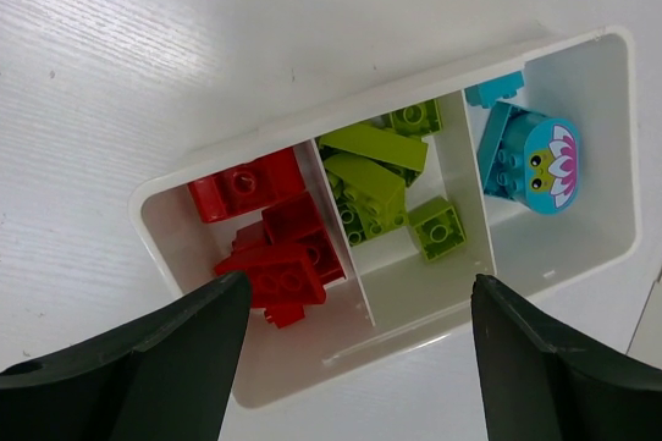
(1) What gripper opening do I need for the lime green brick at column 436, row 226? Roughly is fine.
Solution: 3 cm
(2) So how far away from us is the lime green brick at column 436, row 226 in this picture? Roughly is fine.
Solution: 33 cm
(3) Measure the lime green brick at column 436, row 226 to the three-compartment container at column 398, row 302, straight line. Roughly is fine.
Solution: 6 cm
